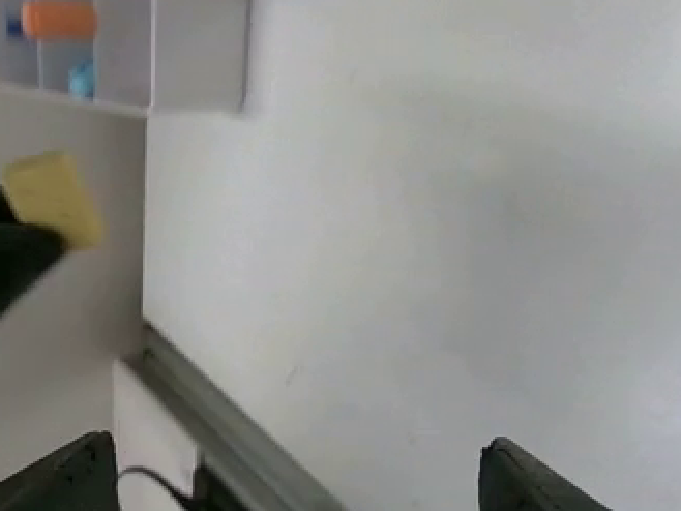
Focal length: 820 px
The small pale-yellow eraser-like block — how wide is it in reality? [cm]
2.4cm
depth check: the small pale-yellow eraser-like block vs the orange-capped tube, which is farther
the orange-capped tube
